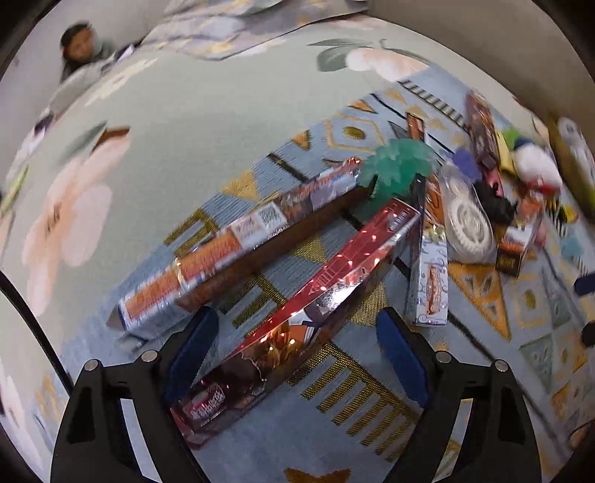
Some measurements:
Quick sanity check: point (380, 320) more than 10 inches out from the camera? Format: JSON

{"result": false}

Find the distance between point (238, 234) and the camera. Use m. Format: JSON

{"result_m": 0.101}

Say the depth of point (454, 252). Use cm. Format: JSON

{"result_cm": 11.4}

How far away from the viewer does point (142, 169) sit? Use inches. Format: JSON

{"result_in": 5.8}

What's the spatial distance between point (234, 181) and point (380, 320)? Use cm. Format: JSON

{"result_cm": 11.5}

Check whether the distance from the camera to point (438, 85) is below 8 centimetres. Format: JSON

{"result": false}

